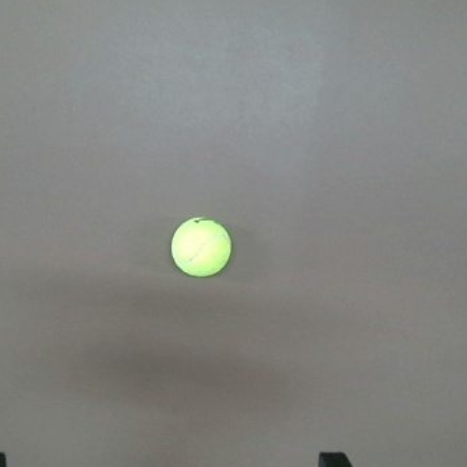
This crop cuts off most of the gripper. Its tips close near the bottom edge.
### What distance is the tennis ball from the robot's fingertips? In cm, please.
42.1 cm in a straight line.

